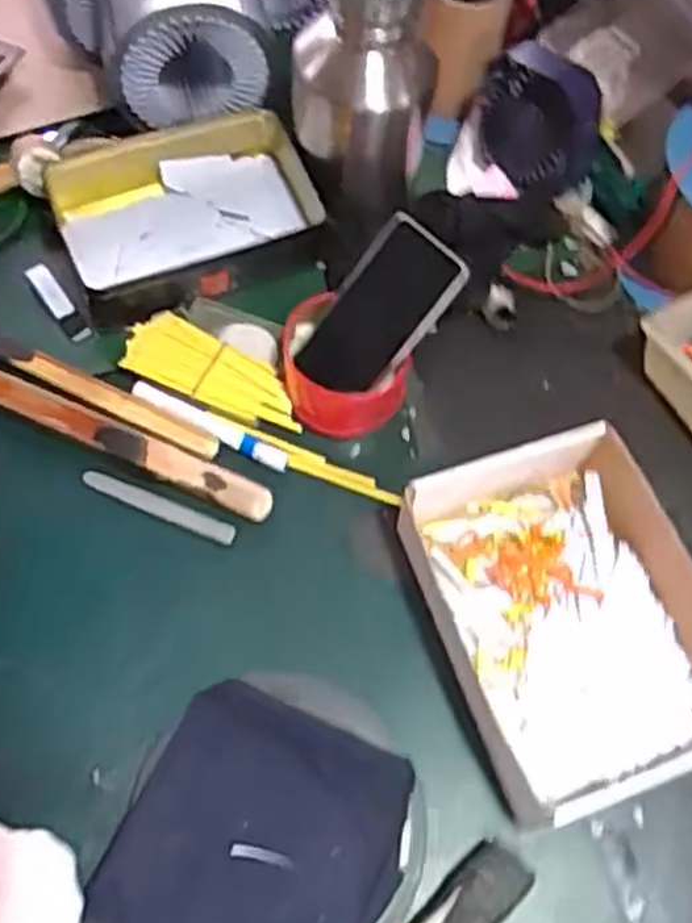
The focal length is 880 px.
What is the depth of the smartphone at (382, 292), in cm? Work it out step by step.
Opposite edges: (440, 237), (324, 389)
Physical span across the view ~ 15.3 cm
Span in pixels = sqrt((440 - 324)**2 + (389 - 237)**2) = 191 px
Depth = focal length * physical span / span in pixels = 880 * 15.3 / 191 = 70.5 cm
